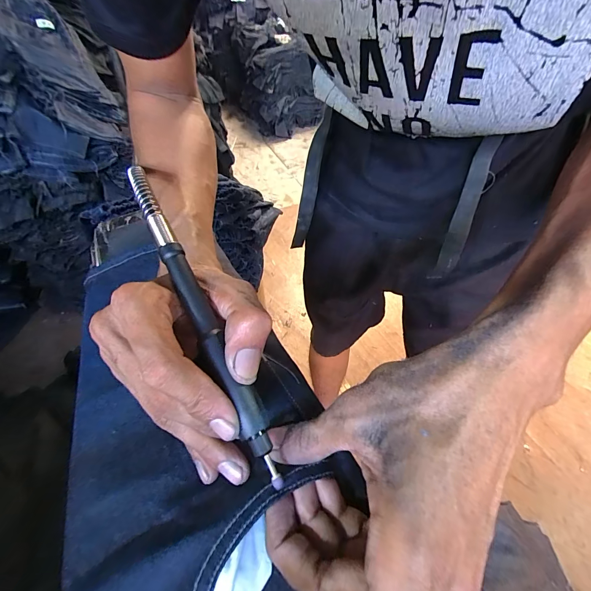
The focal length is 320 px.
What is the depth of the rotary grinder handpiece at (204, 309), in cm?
18.9
